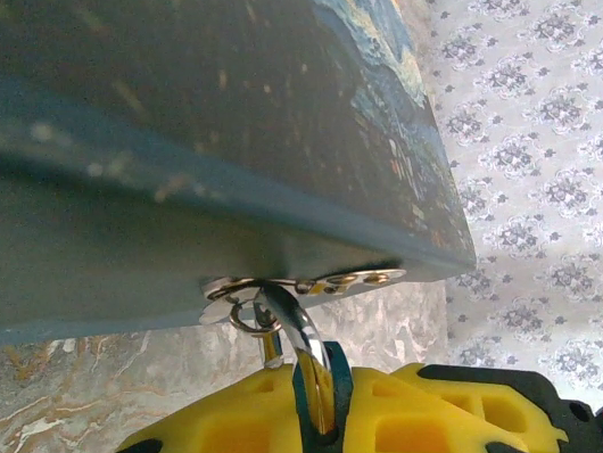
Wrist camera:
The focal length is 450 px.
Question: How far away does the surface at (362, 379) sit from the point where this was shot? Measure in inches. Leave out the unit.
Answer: 3.3

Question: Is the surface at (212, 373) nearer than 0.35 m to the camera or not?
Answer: Yes.

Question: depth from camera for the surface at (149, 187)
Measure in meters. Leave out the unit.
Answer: 0.043

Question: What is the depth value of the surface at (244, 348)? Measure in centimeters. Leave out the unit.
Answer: 20.5

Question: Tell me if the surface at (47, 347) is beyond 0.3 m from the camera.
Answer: No.

